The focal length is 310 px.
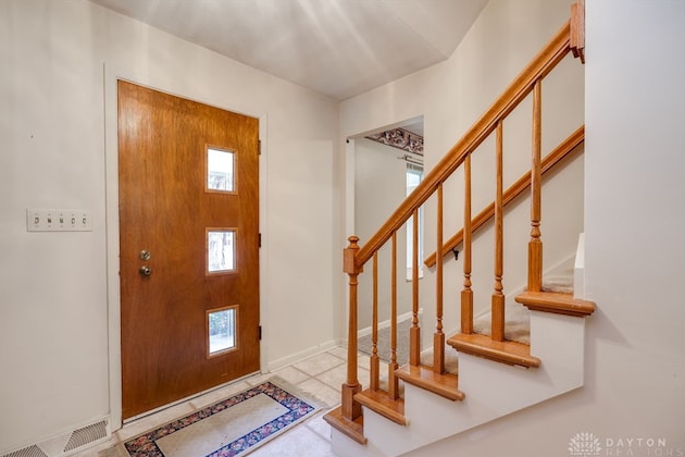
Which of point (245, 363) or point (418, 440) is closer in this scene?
point (418, 440)

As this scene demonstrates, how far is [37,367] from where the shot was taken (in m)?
1.55

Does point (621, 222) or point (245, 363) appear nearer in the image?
point (621, 222)

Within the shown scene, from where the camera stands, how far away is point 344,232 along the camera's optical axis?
2.99 m

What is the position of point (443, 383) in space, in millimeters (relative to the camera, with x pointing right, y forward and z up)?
(374, 1142, -577)

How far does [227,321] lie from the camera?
228 centimetres

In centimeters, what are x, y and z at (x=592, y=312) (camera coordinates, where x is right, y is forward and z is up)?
(67, 83, -23)

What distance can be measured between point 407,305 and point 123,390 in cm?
310

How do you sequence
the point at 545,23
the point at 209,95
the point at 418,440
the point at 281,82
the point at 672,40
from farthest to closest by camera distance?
1. the point at 281,82
2. the point at 209,95
3. the point at 545,23
4. the point at 418,440
5. the point at 672,40

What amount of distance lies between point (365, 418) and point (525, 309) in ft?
2.93

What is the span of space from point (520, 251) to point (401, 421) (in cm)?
120

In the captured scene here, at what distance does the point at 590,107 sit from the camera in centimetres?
85

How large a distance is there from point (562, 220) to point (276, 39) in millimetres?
2072

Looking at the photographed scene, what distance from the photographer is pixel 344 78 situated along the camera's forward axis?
2.57m

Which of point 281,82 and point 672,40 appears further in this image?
point 281,82

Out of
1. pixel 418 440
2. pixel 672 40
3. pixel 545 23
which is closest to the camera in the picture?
pixel 672 40

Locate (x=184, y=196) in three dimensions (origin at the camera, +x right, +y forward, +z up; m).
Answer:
(-1.05, 2.04, 0.21)

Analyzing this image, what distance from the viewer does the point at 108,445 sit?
1611 millimetres

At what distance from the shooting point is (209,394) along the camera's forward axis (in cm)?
213

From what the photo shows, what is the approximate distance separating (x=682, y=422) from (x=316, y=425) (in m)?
1.57

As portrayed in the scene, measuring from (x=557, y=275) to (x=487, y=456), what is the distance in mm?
918

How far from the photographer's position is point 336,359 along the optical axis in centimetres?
270

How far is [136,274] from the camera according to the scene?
6.08 feet
